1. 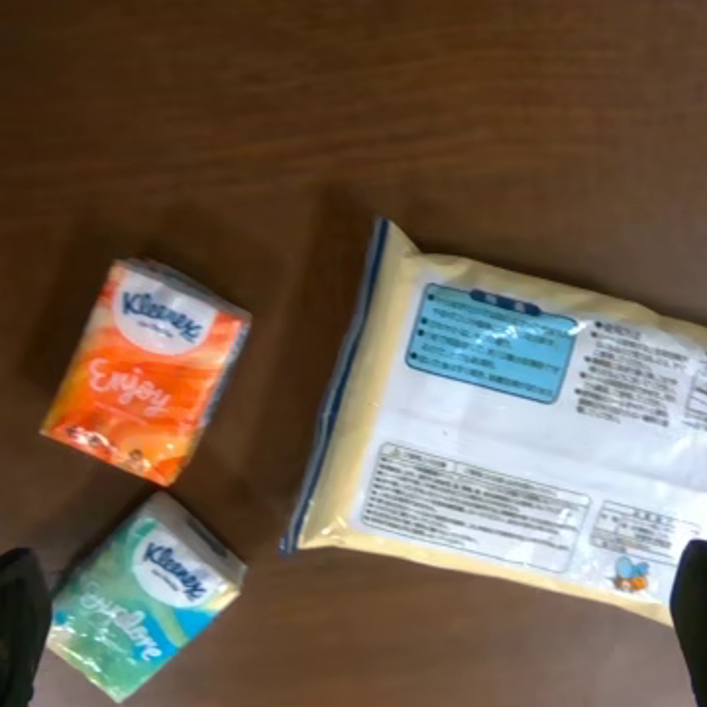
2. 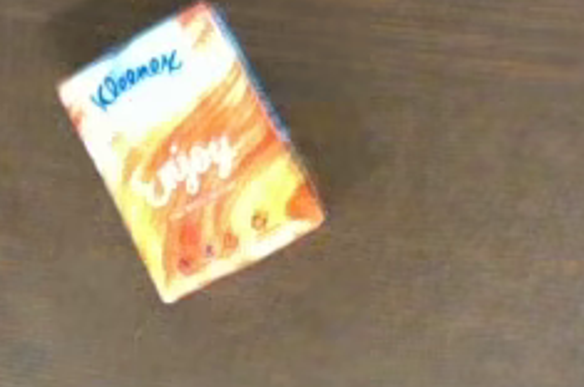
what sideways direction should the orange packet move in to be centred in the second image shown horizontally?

right

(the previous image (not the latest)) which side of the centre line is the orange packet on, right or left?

left

